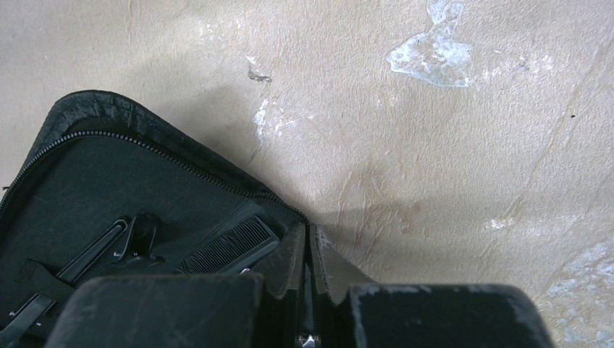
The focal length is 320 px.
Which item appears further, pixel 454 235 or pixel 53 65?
pixel 53 65

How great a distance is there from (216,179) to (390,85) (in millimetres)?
90

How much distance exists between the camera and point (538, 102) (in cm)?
11.5

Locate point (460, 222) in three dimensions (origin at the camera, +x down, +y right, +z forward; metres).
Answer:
(0.019, 0.062, 0.133)

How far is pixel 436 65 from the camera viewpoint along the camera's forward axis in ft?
0.405

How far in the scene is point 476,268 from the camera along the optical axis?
0.134 meters

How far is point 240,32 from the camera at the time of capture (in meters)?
0.147

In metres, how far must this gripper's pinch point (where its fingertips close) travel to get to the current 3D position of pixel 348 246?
0.020

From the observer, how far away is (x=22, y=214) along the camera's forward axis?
0.513 ft

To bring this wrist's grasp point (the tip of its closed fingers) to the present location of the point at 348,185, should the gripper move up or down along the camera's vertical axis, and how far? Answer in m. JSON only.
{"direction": "up", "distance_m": 0.023}

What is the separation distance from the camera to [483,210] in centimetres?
12.9

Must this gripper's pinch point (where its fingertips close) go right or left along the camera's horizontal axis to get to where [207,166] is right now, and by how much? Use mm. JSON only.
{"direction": "left", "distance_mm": 48}

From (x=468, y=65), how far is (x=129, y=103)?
14.1 cm

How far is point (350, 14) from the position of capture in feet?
0.427

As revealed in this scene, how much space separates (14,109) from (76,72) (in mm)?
68

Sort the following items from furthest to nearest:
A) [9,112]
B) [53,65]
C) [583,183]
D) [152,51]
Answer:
[9,112] > [53,65] > [152,51] > [583,183]

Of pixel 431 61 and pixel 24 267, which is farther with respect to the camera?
pixel 24 267

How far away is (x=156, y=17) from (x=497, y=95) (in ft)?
0.540

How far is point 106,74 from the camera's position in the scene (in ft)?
0.586

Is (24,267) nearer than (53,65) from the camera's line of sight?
Yes

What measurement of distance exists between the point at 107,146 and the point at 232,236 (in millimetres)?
71

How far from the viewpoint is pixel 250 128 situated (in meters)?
0.156

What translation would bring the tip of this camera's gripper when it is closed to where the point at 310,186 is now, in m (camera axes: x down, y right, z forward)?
(-0.022, 0.001, 0.004)

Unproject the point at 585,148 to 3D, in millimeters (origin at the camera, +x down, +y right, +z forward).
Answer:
(-11, 99, 113)

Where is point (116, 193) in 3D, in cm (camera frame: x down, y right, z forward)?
(0.8, -9.7, 15.4)

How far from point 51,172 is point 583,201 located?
9.04 inches

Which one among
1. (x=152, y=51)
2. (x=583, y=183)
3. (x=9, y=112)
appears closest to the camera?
(x=583, y=183)
